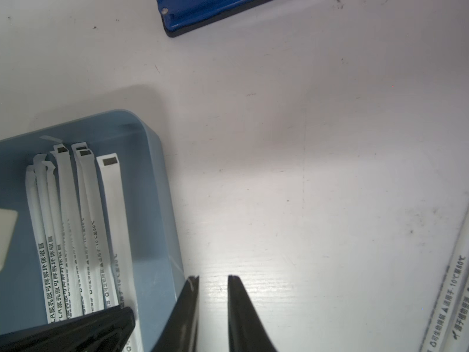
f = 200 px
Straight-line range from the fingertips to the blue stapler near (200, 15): 20 cm.
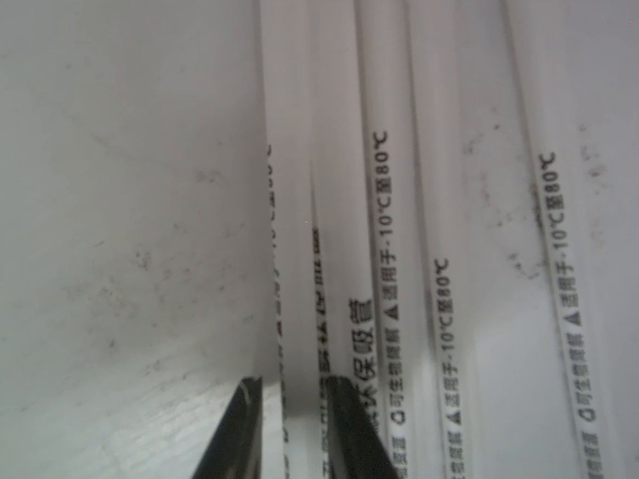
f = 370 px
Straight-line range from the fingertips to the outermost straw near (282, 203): 5 cm.
